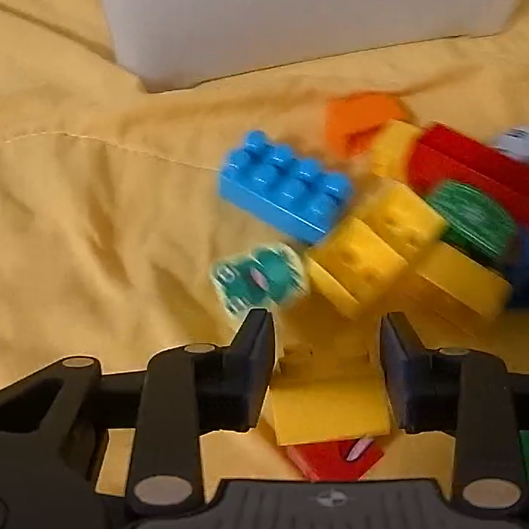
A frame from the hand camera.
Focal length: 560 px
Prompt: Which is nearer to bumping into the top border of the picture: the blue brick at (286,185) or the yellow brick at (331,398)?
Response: the blue brick

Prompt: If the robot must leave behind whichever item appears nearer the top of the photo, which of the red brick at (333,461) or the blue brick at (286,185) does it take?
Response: the red brick

